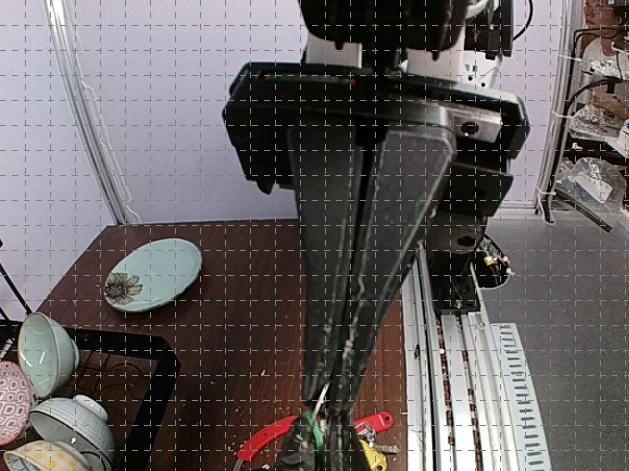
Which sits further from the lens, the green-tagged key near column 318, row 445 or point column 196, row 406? point column 196, row 406
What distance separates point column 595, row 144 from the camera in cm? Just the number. 94
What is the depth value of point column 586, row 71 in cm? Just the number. 48
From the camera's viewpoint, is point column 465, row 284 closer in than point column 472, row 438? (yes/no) no
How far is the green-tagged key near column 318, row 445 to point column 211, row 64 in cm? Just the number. 70
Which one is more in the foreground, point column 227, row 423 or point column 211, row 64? point column 227, row 423
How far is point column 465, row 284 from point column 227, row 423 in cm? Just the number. 39
